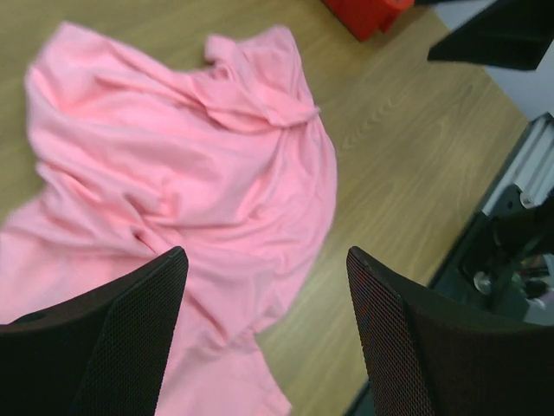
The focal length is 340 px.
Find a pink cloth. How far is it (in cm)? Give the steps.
Position in the image: (210, 162)
Endpoints: (10, 218), (330, 223)
Span in the image = sqrt((330 - 10)^2 + (223 - 218)^2) = 320 px
True span: about 28.7 cm
Depth = focal length * true span / span in the image = 340 * 28.7 / 320 = 30.5 cm
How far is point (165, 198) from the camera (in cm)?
29.7
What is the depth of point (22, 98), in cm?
30.0
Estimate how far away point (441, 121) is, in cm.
50.7
